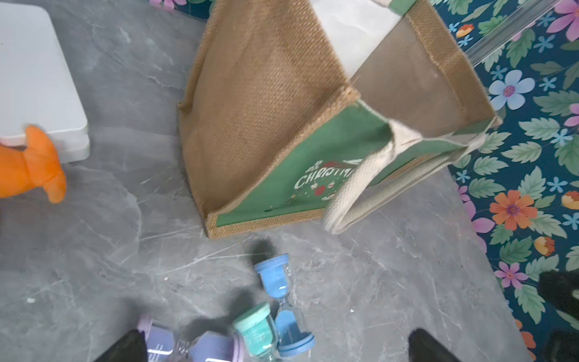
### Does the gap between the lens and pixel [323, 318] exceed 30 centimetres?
Yes.

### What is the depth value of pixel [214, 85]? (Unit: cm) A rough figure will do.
Roughly 24 centimetres.

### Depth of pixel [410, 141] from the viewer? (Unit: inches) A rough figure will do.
7 inches, roughly.

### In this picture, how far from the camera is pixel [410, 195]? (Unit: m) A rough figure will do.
I'd estimate 0.58 metres.

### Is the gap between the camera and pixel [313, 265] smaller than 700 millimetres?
Yes.

